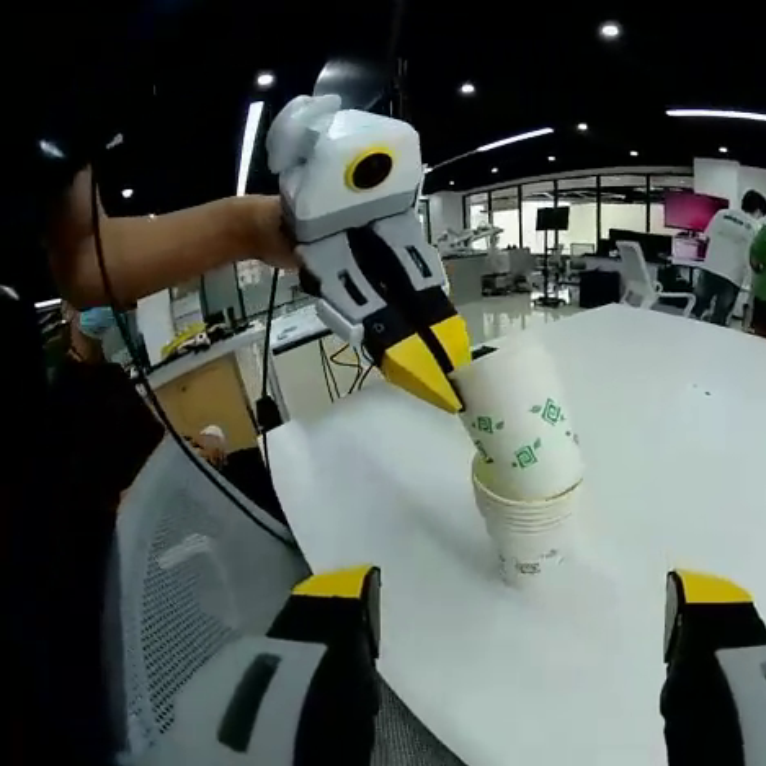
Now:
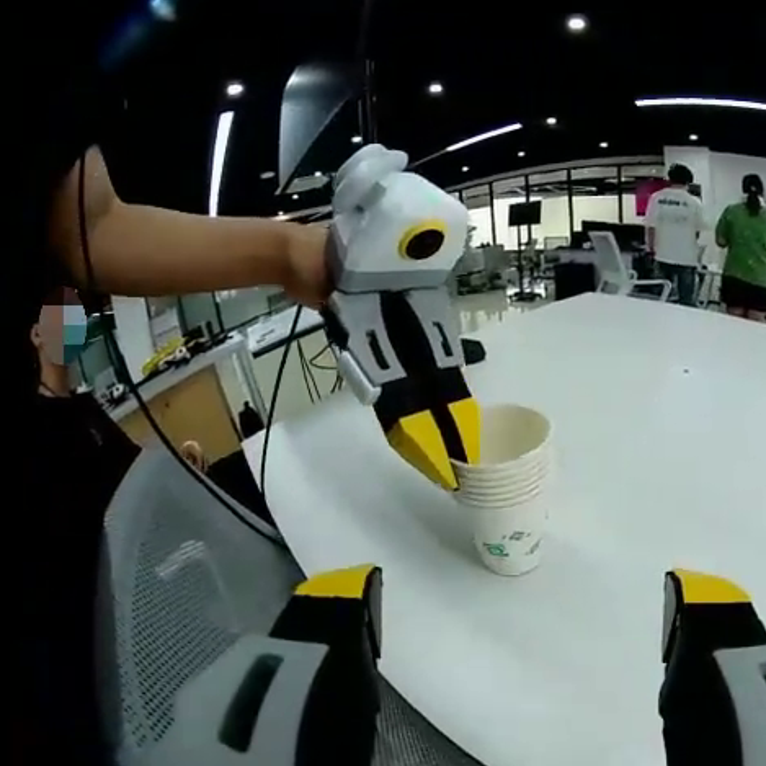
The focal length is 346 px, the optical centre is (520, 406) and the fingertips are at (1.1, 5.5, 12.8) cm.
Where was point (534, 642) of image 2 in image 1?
[540, 657]
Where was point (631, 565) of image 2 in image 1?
[643, 582]
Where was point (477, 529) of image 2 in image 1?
[491, 546]
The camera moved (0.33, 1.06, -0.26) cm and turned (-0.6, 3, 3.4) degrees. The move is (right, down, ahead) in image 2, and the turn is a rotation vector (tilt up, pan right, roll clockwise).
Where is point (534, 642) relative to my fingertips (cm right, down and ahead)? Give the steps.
Same point in image 1: (540, 657)
Lens distortion: too large to triangulate
Depth ~ 19.4 cm
Right of the camera ~ 1.0 cm
Down from the camera ~ 16.0 cm
From the fingertips = (right, down, depth) - fingertips = (1.0, 16.0, 19.4) - (1.1, 5.5, 12.8) = (-0.1, 10.5, 6.6) cm
Is that point where the fingertips would close? no
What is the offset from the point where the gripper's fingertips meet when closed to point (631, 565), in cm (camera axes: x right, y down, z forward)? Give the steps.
Same point in image 1: (643, 582)
Lens distortion: too large to triangulate
Depth ~ 24.5 cm
Right of the camera ~ 8.8 cm
Down from the camera ~ 12.7 cm
From the fingertips = (right, down, depth) - fingertips = (8.8, 12.7, 24.5) - (1.1, 5.5, 12.8) = (7.7, 7.2, 11.7) cm
Is that point where the fingertips would close? no
